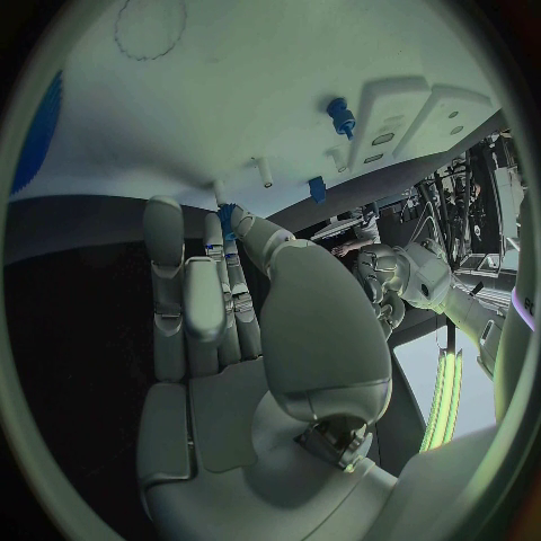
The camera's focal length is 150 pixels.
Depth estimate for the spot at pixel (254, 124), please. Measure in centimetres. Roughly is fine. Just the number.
8
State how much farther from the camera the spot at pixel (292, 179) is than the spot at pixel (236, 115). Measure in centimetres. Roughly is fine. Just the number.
10
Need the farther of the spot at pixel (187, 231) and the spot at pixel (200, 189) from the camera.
spot at pixel (187, 231)
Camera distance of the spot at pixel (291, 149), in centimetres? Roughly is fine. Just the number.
11
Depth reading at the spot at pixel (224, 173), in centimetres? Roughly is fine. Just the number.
11
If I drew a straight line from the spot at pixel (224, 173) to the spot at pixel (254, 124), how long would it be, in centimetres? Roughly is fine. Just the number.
5
